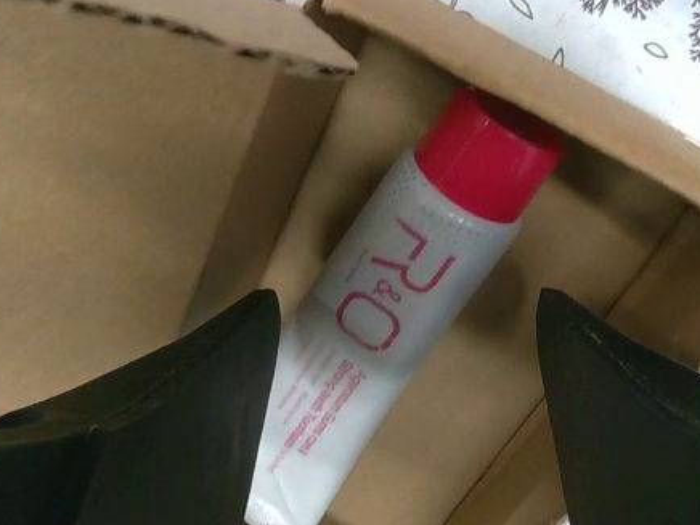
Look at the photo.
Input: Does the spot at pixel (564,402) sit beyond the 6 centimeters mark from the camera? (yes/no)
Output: Yes
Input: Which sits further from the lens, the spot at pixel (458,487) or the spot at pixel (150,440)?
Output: The spot at pixel (458,487) is the farther one.
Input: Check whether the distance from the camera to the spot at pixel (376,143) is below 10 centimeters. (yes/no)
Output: No
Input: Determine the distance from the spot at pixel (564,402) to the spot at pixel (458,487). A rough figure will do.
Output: Best guess: 9 centimeters.
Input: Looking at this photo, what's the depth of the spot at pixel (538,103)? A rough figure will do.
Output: About 10 centimeters from the camera.
